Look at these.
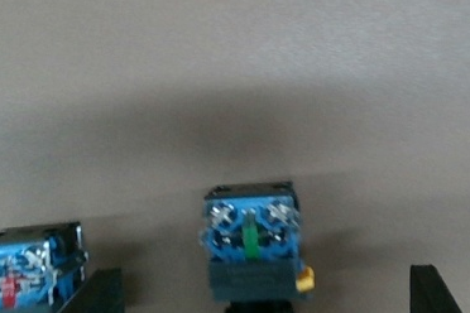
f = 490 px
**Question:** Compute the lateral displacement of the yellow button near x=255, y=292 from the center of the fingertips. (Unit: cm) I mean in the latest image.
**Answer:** 0.5 centimeters to the left.

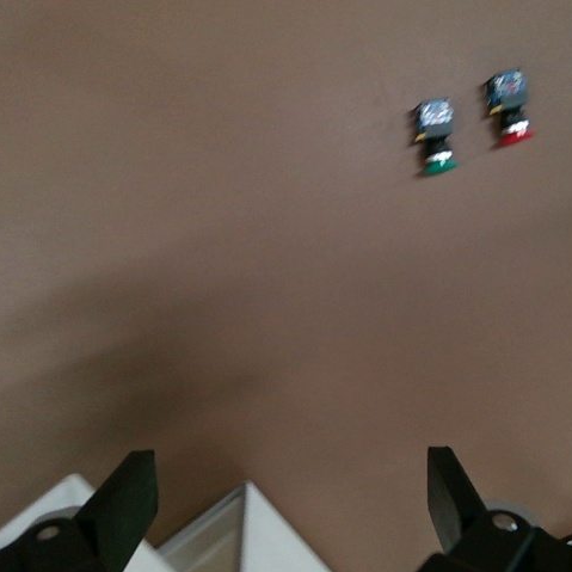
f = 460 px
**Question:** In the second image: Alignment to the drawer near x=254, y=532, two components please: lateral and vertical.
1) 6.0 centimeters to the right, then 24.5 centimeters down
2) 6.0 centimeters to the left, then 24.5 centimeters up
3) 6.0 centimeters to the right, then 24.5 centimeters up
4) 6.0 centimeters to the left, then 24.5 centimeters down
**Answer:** 4

